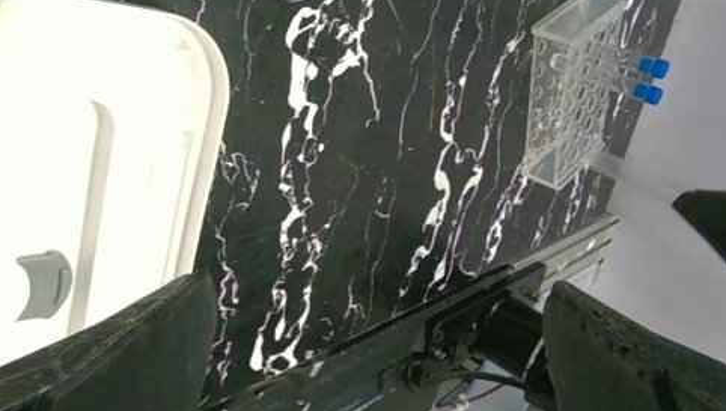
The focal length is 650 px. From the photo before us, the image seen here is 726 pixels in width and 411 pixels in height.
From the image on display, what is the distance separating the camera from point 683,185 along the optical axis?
72.2cm

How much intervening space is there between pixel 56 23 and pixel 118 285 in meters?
0.109

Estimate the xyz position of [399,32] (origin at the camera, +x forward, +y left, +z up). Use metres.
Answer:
(0.347, -0.020, 0.092)

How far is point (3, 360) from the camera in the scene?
0.246 metres

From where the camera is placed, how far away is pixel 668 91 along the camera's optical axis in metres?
0.712

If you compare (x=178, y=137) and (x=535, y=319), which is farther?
(x=535, y=319)

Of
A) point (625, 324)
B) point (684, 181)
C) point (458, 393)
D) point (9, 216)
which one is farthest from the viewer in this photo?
point (684, 181)

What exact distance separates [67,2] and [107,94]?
34 mm

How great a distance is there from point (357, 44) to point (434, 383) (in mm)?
348

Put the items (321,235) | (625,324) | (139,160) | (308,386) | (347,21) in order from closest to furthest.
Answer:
(625,324) < (139,160) < (347,21) < (321,235) < (308,386)

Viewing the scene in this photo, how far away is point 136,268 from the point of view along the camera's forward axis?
271mm

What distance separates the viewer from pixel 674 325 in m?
0.768

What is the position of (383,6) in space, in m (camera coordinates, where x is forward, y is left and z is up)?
(0.329, -0.011, 0.100)

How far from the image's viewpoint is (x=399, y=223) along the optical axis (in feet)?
1.402

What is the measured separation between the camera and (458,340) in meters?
0.555

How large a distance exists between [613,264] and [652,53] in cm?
27.3

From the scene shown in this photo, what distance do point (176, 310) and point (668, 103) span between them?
2.342 ft

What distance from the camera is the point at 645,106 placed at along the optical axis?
2.397 ft

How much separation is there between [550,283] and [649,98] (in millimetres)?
309

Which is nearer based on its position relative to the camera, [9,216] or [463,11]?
[9,216]

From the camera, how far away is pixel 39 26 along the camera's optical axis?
0.204m

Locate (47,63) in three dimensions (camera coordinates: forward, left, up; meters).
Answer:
(0.211, 0.101, 0.045)
